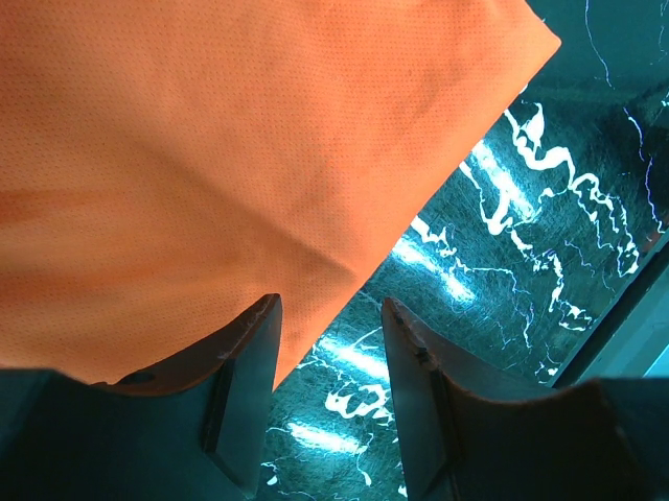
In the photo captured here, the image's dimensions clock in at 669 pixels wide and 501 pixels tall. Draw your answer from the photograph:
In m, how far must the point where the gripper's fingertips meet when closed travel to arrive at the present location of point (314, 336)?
0.022

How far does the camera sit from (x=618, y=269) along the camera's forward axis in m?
0.314

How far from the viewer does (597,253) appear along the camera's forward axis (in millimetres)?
289

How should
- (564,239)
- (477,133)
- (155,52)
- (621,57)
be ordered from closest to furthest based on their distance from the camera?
(155,52) → (477,133) → (621,57) → (564,239)

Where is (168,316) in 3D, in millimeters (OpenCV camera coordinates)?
(-58, 22, 141)

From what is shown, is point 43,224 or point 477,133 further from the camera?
point 477,133

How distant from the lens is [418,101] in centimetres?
13.7

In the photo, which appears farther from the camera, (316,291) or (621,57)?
(621,57)

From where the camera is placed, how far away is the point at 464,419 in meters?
0.058

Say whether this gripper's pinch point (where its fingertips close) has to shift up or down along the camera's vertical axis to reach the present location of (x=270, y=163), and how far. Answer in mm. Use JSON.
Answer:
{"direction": "up", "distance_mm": 48}

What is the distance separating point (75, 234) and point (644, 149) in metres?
0.322

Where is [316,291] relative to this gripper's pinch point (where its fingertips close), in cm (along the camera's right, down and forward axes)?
(-0.6, -0.5, 0.7)

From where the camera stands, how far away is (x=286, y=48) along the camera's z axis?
0.118m

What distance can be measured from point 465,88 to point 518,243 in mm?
130

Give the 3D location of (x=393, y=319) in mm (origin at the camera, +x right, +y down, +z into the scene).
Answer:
(18, 20, 127)

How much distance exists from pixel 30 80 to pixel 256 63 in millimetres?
57

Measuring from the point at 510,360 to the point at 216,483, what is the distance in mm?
261

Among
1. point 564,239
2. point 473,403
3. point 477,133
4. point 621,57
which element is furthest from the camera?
point 564,239

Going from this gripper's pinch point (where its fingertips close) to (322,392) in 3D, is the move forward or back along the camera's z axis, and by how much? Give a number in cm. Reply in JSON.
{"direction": "forward", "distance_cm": 6.2}

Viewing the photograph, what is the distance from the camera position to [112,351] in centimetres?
13.6

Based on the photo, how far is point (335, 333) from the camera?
20.0cm

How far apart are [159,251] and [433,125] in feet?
0.334

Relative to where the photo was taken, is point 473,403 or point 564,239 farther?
point 564,239

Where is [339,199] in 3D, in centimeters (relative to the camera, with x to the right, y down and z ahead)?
(0.1, -1.9, 14.1)

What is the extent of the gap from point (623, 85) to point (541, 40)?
0.393 feet

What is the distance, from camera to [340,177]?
138mm

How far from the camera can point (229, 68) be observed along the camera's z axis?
114 millimetres
